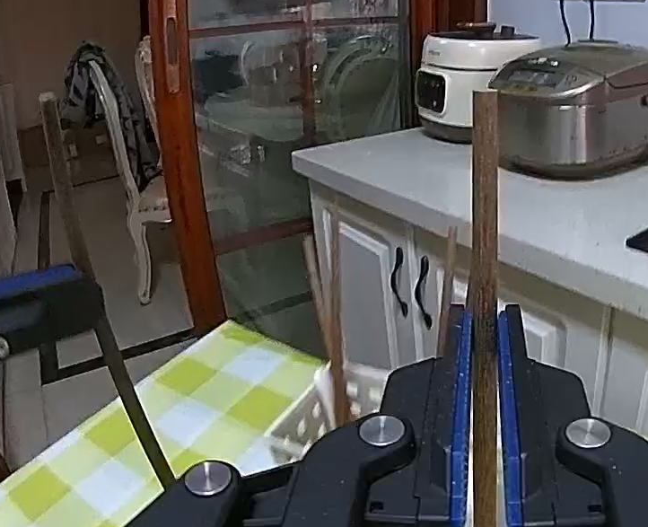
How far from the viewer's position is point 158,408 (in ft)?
1.880

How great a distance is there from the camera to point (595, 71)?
75.4 cm

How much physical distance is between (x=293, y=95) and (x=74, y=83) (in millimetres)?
1289

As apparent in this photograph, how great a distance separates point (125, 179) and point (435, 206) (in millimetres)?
1801

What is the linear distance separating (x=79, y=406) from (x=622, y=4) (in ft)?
6.549

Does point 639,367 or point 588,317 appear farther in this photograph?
point 588,317

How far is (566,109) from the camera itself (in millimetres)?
776

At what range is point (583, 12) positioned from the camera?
3.467 ft

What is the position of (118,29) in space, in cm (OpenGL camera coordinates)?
(-218.9, 218.2, -495.8)

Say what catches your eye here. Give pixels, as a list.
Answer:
- brown chopstick (485, 223)

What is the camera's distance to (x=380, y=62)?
1423 millimetres

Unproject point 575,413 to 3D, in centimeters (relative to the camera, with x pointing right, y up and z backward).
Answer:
(4.1, -2.7, -8.5)

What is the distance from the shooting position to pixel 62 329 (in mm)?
154

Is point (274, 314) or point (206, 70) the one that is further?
point (274, 314)

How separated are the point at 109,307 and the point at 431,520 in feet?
8.447

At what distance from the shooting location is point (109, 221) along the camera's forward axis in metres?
3.559

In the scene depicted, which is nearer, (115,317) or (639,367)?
(639,367)

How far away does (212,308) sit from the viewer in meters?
1.345
